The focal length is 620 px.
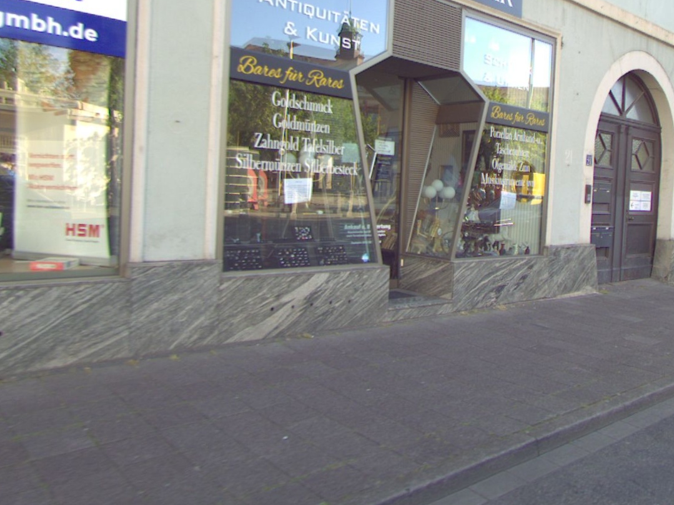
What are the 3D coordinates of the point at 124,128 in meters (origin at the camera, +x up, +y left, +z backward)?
(0.86, 1.51, -4.51)

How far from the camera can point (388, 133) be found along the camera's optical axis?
7.23m

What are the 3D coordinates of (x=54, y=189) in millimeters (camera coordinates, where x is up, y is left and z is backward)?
(463, 2118, -4809)

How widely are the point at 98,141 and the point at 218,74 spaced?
1.02 meters

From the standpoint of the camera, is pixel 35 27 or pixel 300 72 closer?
pixel 35 27

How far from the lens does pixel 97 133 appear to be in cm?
508

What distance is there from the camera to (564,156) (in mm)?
7975

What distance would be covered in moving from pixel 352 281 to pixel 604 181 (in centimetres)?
522

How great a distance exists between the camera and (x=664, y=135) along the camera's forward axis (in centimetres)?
1009

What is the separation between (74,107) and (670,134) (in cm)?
959

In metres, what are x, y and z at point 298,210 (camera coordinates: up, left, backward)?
(0.40, 0.36, -6.07)

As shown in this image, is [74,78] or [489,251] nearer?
[74,78]

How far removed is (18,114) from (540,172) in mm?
6045

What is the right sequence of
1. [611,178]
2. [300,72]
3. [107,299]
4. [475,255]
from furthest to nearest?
[611,178], [475,255], [300,72], [107,299]

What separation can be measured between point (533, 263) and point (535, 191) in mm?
992

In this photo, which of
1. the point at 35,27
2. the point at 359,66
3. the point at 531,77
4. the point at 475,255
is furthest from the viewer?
the point at 531,77

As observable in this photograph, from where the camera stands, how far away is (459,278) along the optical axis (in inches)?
268

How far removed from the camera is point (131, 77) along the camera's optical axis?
456cm

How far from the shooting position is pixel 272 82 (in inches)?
206

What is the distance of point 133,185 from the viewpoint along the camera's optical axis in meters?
4.65

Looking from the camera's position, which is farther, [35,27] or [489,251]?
[489,251]

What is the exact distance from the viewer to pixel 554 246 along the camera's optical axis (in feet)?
25.7

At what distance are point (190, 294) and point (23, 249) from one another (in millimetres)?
1297
